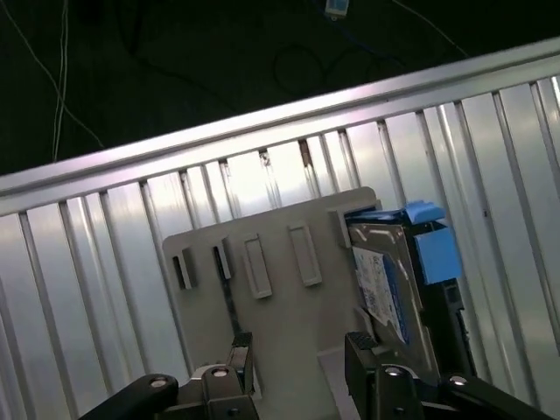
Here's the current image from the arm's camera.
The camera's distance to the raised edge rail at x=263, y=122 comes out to thirty-three centimetres.
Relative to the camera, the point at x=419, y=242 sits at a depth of seventeen centimetres.
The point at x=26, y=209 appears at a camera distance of thirty-three centimetres.
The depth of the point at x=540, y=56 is thirty-four centimetres.
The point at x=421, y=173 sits thirty-four centimetres from the camera.
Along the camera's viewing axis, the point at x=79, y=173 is thirty-three centimetres out.
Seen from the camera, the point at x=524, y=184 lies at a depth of thirty-four centimetres.
